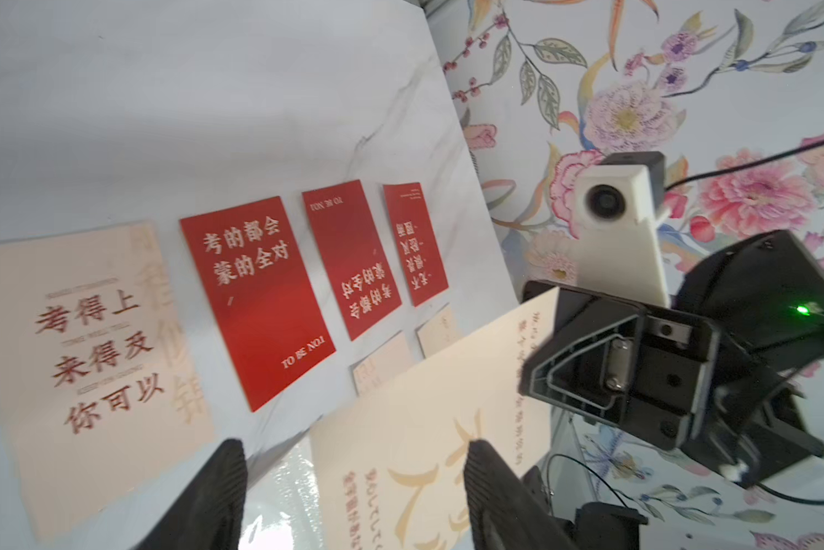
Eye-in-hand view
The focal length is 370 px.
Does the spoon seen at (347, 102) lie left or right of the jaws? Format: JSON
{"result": null}

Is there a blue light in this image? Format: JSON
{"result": false}

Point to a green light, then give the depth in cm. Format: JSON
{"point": [801, 308], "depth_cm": 20.9}

